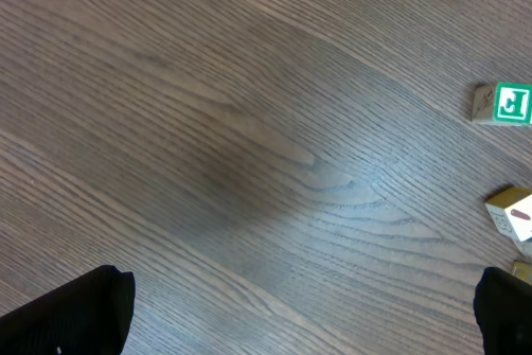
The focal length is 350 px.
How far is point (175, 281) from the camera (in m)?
0.300
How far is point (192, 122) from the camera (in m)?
0.292
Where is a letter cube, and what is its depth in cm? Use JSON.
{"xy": [517, 208], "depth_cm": 27.0}
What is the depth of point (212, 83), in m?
0.291
